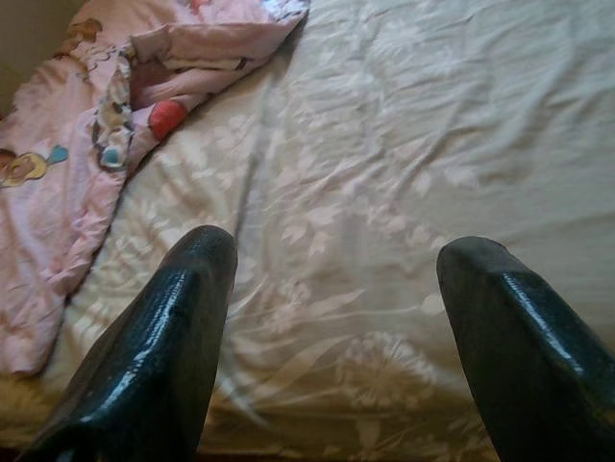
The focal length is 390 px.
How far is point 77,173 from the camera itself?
1.823 feet

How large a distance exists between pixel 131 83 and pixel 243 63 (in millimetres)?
179

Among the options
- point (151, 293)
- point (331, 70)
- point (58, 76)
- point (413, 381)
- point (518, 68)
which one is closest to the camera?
point (151, 293)

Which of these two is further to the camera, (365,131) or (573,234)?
(365,131)

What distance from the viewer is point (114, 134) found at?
56.9 cm

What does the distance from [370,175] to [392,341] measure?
193mm

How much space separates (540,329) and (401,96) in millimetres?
494

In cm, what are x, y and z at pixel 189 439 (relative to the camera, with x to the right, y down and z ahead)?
(-2.2, 3.8, 7.1)

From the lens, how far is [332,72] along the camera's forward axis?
0.582 metres

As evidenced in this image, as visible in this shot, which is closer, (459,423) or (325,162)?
(459,423)

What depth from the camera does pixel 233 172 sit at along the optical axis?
516 millimetres

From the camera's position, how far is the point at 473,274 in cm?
8.2

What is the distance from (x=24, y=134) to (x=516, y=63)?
815 millimetres

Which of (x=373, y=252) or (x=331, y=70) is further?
(x=331, y=70)

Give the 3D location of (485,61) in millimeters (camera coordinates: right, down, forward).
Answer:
(233, -224, 495)

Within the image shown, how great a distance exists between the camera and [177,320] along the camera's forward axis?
63 millimetres

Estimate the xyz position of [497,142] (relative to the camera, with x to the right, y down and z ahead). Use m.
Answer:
(0.208, -0.098, 0.416)

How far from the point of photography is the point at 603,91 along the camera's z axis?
40.8cm

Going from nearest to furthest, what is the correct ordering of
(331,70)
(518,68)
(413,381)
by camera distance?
1. (413,381)
2. (518,68)
3. (331,70)

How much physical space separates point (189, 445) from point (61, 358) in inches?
17.86

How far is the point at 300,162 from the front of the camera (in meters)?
0.494

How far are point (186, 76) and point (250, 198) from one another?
10.85 inches

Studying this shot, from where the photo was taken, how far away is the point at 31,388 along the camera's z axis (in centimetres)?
43.8
